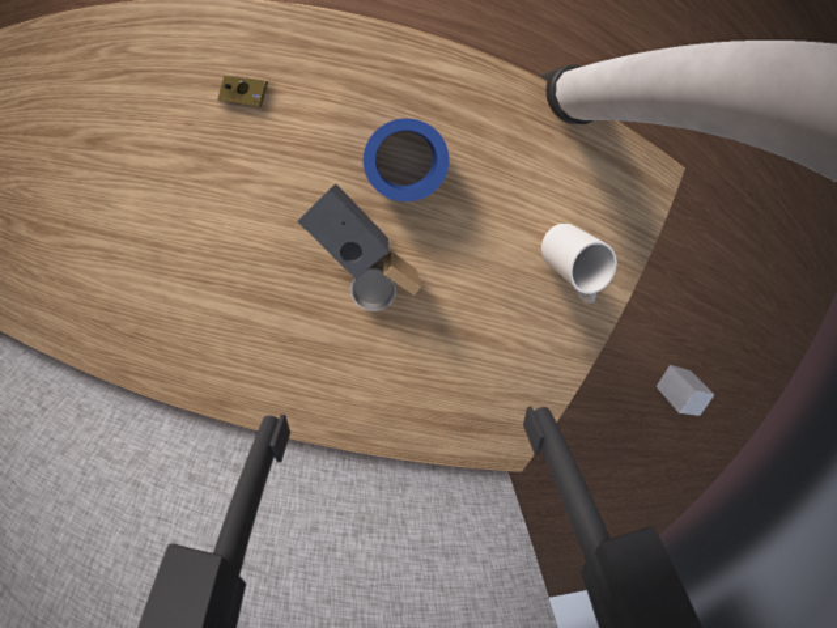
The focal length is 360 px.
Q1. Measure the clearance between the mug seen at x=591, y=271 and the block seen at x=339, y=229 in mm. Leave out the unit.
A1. 235

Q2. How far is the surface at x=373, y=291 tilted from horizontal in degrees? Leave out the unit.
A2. 0

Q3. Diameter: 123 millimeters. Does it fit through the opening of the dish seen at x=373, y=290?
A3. nope

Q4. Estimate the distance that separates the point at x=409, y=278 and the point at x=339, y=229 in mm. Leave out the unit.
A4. 110

